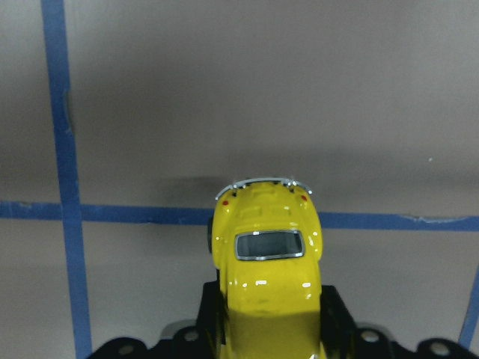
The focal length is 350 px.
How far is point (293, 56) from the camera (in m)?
0.171
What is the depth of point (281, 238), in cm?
13.5
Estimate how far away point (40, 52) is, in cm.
16.5
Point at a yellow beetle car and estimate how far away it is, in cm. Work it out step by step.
Position in the image: (266, 239)
Endpoints: (217, 270), (318, 267)
Span in the image = sqrt((318 - 217)^2 + (270 - 267)^2) = 101 px
Physical span: about 4.0 cm
Distance from the camera = focal length * physical span / span in the image = 350 * 4.0 / 101 = 13.9 cm
